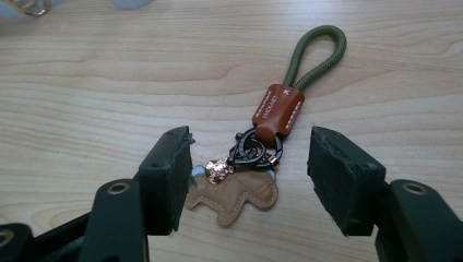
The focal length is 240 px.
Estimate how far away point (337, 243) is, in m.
0.129
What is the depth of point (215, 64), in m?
0.186
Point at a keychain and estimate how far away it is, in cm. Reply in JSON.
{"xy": [235, 178], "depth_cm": 14.5}
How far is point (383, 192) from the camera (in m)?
0.070
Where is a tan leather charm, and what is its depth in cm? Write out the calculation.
Position in the image: (276, 111)
Edge pixels: (263, 141), (290, 87)
Span in the image = sqrt((290 - 263)**2 + (141 - 87)**2) = 60 px
Physical span ~ 3.9 cm
Distance = focal length * physical span / span in the image = 240 * 3.9 / 60 = 15.6 cm
